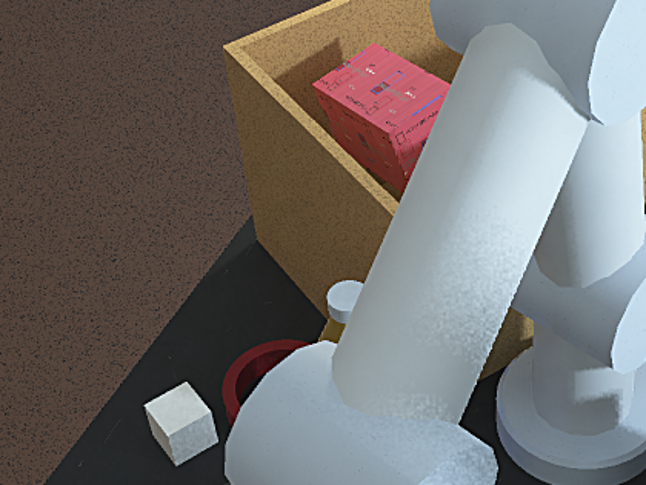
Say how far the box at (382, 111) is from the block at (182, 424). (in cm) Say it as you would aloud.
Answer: twenty-nine centimetres
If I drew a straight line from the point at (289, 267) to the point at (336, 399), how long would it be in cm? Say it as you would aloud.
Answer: forty-nine centimetres
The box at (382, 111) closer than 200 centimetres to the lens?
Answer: yes
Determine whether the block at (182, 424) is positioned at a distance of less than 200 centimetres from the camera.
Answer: yes
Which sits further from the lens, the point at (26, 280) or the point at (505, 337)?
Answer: the point at (26, 280)
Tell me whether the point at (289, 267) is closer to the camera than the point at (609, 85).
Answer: no
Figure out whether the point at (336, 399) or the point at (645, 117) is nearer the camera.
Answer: the point at (336, 399)
